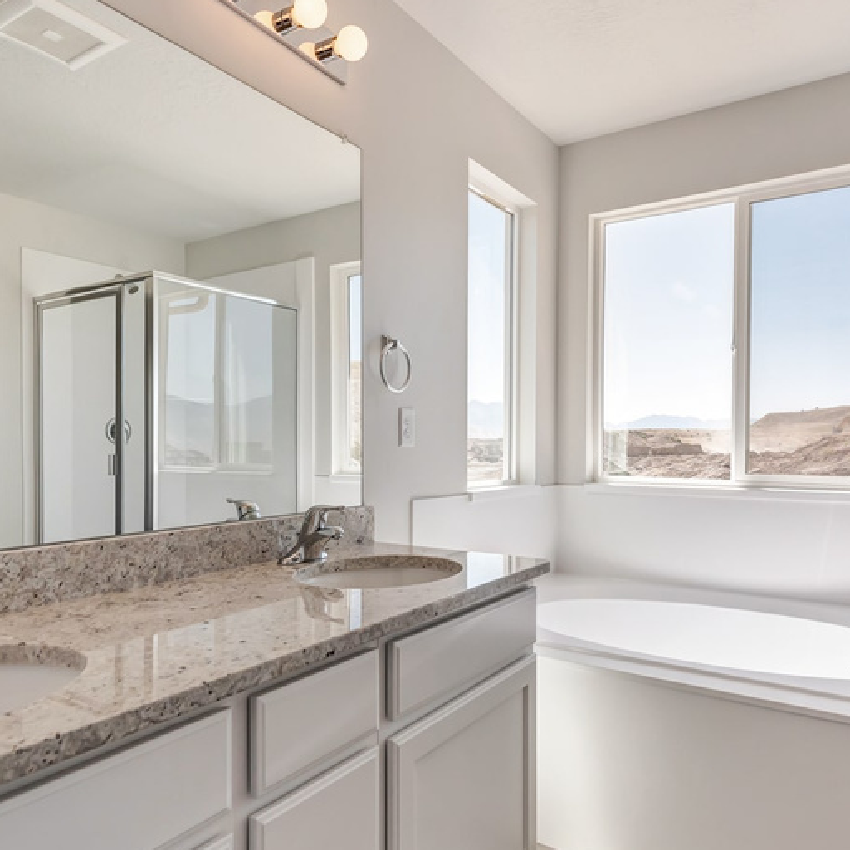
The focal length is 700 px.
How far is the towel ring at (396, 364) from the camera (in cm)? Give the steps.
Edge pixels: (396, 338), (393, 393)
Physical size ≈ 16.3 cm
Size in the image = √((396 − 393)² + (393 − 338)²) = 55 px
Depth = focal length × physical size ÷ size in the image = 700 × 16.3 ÷ 55 = 207.5 cm
